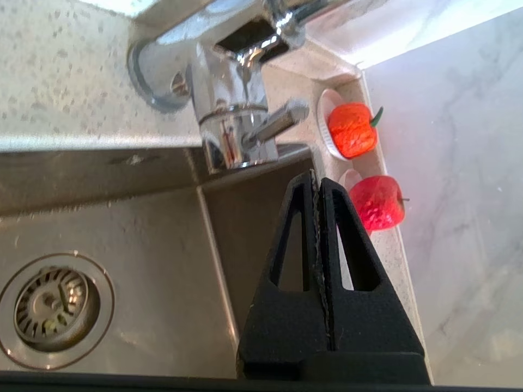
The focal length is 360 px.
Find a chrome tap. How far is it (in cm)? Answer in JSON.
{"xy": [196, 66], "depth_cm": 22.5}
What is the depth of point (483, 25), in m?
0.469
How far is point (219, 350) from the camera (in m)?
0.554
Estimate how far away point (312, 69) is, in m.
0.461
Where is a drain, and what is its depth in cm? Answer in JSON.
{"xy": [53, 312], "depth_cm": 37.2}
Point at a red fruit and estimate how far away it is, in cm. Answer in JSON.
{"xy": [376, 192], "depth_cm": 48.0}
